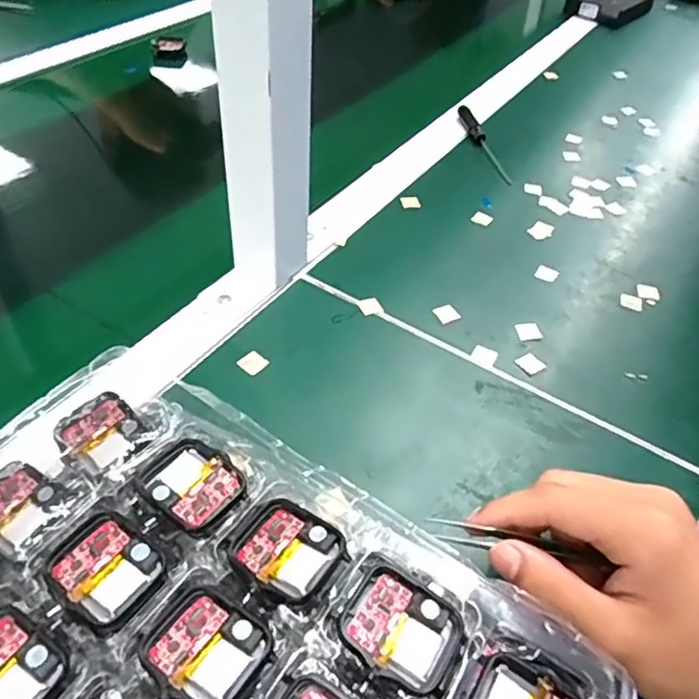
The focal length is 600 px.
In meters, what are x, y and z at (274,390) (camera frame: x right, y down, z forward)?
(-0.048, 0.026, 0.382)

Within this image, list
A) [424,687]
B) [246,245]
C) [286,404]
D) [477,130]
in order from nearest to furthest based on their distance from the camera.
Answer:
[424,687], [286,404], [246,245], [477,130]

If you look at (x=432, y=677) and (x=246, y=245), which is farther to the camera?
(x=246, y=245)

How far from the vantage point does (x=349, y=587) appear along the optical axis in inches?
9.54

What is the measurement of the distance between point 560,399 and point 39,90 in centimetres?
119.0

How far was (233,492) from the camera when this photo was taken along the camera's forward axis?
276mm

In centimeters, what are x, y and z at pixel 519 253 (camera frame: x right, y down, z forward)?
(14.0, -7.9, 50.2)

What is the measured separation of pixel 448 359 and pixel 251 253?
0.15 metres

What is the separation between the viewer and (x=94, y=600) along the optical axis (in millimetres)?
239

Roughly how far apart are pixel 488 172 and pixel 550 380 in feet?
0.89

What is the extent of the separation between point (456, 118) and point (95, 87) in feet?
2.16

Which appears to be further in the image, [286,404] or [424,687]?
[286,404]

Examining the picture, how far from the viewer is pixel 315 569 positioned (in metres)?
0.25

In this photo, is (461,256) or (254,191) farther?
(461,256)

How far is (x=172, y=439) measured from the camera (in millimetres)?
291

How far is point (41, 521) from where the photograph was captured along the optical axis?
26.6 centimetres

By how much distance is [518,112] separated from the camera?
0.68m

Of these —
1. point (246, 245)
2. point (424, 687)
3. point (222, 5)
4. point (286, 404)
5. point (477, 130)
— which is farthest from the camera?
point (477, 130)

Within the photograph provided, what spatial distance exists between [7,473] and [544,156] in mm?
548

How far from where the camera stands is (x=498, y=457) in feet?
1.17

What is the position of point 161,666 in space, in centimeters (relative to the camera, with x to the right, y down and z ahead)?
(-6.9, 11.6, 22.0)

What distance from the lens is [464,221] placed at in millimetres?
528

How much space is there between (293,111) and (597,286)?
27.6 centimetres
